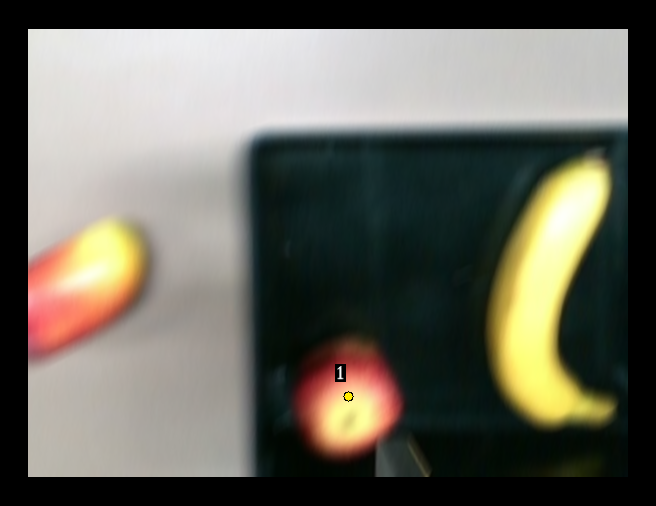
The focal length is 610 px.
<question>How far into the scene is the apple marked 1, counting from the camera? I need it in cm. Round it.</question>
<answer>Approx. 39 centimetres</answer>
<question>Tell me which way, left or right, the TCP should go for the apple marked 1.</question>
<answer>Right</answer>
